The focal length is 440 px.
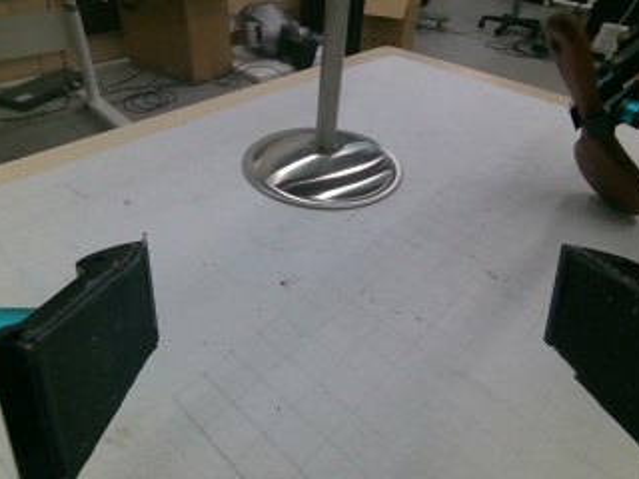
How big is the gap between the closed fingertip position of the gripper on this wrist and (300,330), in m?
0.15

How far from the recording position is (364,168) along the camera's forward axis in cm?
40.3

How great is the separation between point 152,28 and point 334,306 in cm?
235.5

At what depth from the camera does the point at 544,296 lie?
0.30 meters

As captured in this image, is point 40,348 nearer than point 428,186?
Yes

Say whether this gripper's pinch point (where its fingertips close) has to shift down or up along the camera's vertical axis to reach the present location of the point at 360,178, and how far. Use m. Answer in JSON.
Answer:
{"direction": "up", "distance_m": 0.062}

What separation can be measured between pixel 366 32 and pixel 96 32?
59.46 inches

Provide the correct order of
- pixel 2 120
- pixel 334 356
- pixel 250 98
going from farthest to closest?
pixel 2 120, pixel 250 98, pixel 334 356

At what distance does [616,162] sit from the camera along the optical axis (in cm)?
33.9

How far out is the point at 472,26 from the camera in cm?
356.2

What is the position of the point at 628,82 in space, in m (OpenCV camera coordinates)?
(0.224, -0.114, 0.319)

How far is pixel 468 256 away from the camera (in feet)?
1.06

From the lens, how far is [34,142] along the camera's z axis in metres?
1.67

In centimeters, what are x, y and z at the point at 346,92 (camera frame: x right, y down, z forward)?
(3.5, -19.1, 56.6)

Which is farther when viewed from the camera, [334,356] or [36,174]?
[36,174]

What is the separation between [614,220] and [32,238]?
46.6 cm

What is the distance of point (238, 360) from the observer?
0.24m

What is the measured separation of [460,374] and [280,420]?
4.09 inches

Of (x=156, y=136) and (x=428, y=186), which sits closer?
(x=428, y=186)

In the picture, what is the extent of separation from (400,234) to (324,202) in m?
0.07

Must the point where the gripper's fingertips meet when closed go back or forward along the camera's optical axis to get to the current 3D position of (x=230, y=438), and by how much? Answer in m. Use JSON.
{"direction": "forward", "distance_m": 0.093}

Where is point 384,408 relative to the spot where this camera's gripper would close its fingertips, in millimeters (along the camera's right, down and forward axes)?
(27, 80, 111)

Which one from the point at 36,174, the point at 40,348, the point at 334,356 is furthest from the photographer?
the point at 36,174

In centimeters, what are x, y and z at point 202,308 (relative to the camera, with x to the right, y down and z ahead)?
(-7.3, 4.3, 26.8)

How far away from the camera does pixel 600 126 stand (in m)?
0.31

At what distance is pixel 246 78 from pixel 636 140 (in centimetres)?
206.2

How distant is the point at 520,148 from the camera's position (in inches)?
18.66
